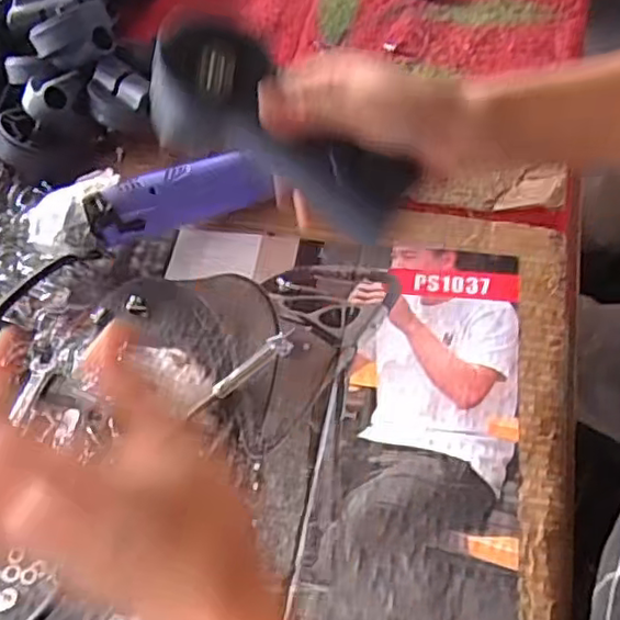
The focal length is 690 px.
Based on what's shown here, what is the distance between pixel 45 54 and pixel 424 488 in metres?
0.450

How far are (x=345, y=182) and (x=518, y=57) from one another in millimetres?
326

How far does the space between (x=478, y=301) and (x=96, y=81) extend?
358 mm

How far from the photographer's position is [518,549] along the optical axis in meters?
0.377

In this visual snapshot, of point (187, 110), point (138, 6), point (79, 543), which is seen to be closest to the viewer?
point (79, 543)

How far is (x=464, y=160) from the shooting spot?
384 millimetres

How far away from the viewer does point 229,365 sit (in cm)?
45.6

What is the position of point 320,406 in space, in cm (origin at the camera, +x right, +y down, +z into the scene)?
(0.7, 6.2, 44.4)

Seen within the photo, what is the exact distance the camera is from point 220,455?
0.427 metres

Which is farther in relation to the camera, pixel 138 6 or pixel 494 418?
pixel 138 6

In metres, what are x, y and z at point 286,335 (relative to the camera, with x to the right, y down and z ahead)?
(-0.016, 0.017, 0.464)

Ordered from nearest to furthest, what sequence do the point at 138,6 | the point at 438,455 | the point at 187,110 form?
1. the point at 187,110
2. the point at 438,455
3. the point at 138,6

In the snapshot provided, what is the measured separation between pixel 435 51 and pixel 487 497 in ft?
1.381

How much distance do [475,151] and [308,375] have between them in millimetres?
177

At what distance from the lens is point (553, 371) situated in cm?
43.5

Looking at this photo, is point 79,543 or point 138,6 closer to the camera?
point 79,543

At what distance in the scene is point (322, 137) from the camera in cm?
36.6

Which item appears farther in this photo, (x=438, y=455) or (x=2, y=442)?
(x=438, y=455)

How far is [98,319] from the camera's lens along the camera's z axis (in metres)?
0.484

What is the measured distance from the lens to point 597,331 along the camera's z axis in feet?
2.381

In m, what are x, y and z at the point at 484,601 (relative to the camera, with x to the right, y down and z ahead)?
(0.092, 0.154, 0.366)

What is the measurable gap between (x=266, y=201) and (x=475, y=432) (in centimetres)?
22.6

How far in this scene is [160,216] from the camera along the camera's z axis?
0.501m
